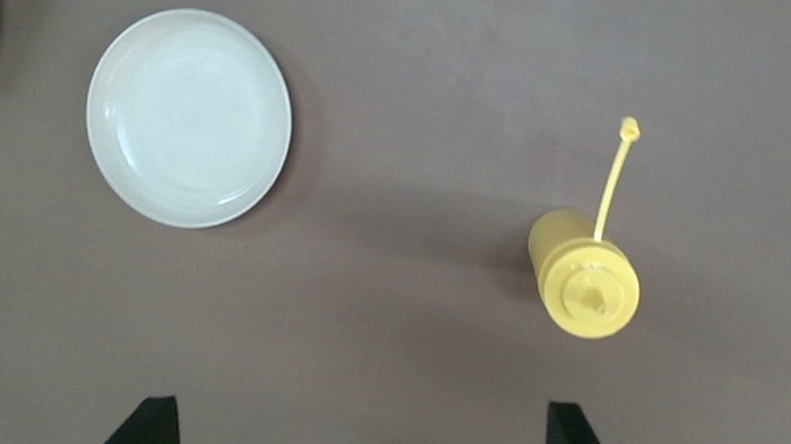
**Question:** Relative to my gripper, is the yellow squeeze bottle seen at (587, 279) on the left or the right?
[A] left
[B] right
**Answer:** B

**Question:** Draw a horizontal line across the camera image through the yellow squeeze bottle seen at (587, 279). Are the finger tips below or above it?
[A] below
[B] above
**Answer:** A

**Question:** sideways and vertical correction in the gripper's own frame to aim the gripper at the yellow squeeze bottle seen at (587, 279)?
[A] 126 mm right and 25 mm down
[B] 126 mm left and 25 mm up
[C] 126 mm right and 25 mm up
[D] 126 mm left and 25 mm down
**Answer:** A

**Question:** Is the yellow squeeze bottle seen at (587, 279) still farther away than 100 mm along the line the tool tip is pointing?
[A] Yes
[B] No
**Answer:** A

